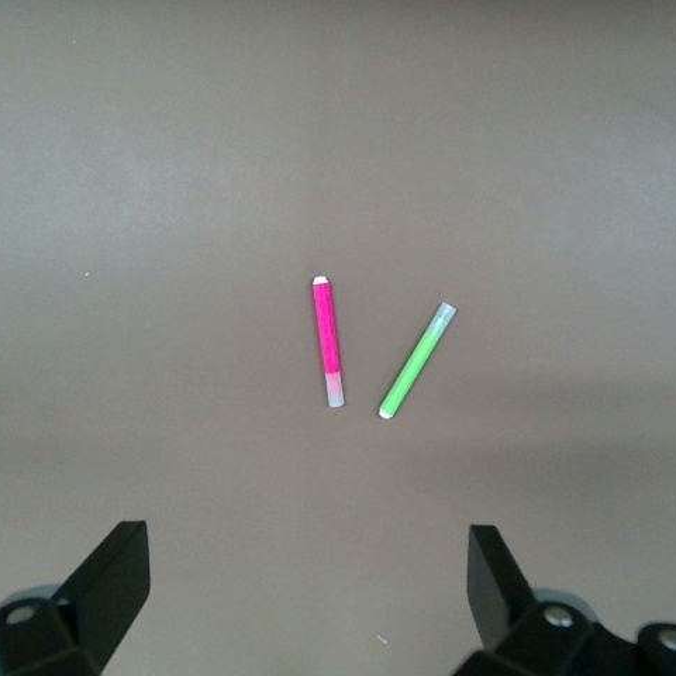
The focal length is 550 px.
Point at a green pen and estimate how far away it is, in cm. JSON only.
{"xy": [435, 330], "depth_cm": 54.5}
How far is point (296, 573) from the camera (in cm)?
59.5
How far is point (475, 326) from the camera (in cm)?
55.4
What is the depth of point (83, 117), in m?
0.53
